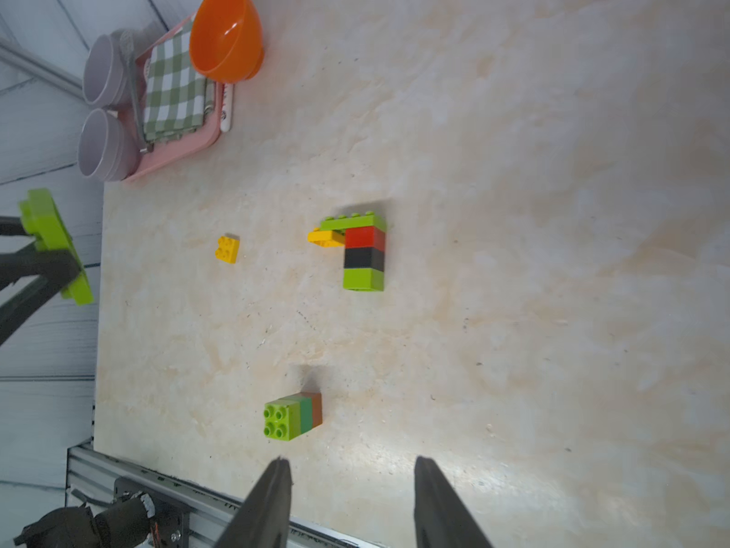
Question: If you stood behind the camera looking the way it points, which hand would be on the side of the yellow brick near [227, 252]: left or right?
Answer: Left

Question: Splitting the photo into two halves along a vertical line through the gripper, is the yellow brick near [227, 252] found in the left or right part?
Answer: Left

